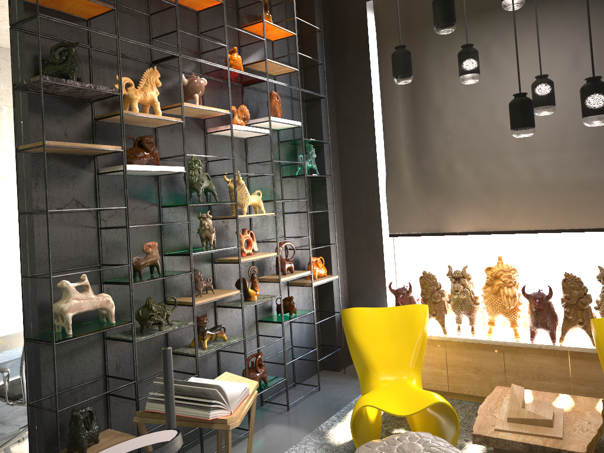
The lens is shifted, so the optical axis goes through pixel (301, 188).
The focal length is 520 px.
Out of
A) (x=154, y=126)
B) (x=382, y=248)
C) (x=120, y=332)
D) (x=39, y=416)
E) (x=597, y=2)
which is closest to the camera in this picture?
(x=39, y=416)

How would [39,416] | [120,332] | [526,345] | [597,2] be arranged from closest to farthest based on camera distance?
[39,416] → [120,332] → [526,345] → [597,2]

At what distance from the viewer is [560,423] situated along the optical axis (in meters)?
2.99

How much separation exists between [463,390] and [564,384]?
752 mm

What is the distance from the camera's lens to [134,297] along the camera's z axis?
11.1 feet

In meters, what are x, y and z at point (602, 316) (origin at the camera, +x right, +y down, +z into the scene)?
(2.13, 0.91, 3.71)

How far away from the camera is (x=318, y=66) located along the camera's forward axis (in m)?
5.28

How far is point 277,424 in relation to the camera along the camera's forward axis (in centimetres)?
402

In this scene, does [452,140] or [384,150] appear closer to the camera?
[452,140]

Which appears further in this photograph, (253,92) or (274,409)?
(253,92)

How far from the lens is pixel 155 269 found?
3553 millimetres

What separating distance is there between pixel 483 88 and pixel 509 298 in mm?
1899

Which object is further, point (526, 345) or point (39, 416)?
point (526, 345)

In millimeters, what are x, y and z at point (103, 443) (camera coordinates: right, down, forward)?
(-1120, 1440, 2944)

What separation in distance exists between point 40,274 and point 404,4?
401cm

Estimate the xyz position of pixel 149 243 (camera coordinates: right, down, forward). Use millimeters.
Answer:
(-978, 350, 3346)

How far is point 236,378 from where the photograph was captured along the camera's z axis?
10.8 feet

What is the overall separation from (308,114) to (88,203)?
272cm

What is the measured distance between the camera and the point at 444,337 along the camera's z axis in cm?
424

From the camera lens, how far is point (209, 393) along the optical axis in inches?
109

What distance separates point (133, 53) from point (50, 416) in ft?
7.45

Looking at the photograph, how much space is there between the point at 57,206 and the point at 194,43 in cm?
171

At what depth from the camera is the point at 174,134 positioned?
3797 millimetres
